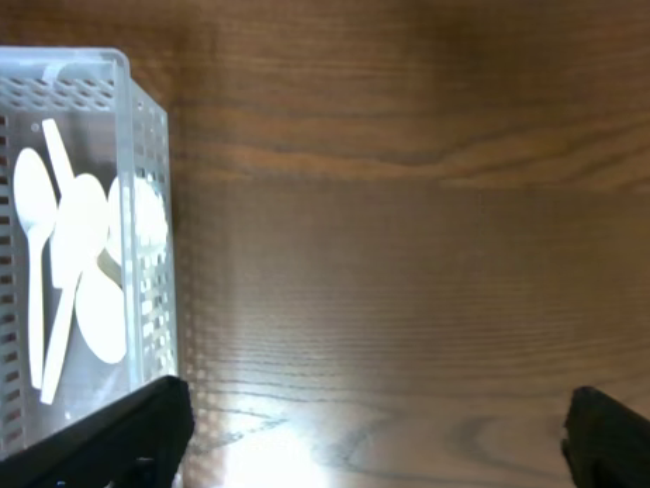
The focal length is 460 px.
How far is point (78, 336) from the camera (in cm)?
32.9
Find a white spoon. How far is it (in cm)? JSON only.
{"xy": [80, 225], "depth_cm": 31.1}
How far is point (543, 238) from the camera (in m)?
0.36
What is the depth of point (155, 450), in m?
0.08
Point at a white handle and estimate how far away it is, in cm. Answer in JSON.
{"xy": [59, 336], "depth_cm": 32.0}
